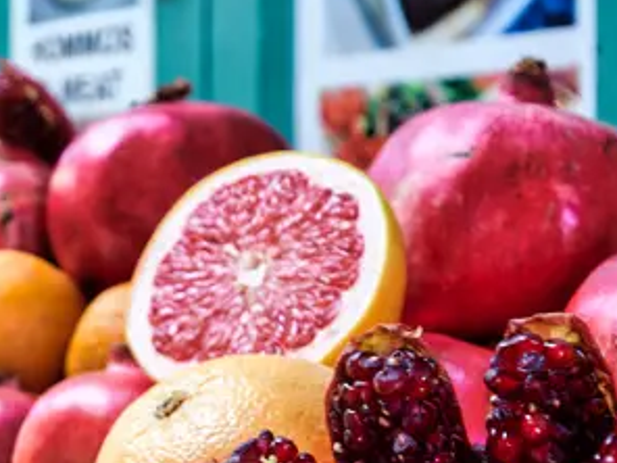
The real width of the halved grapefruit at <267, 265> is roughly 10.1 cm.
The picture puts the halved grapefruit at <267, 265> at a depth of 85.2 cm.
